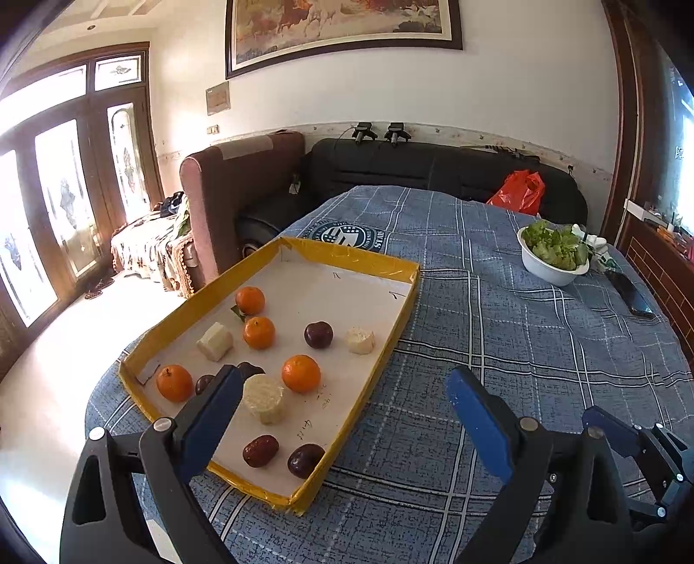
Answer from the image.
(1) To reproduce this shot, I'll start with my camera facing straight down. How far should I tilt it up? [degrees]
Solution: 55°
